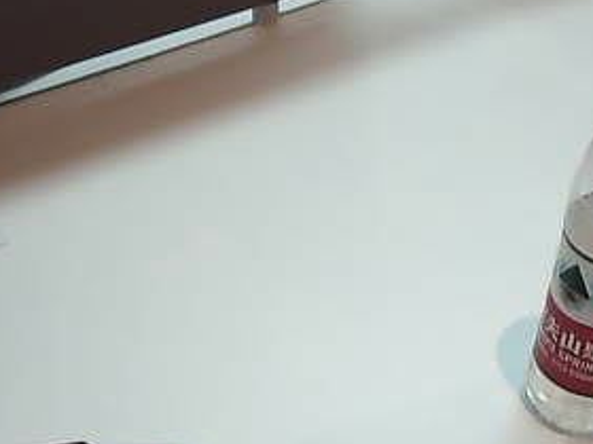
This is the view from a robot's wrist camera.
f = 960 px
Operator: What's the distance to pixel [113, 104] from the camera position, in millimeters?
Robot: 798 millimeters
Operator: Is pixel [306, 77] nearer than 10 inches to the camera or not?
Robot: no
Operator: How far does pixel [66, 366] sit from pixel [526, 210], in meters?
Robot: 0.338 meters
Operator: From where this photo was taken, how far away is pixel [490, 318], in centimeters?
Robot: 60.8 centimeters
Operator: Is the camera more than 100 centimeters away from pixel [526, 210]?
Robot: no
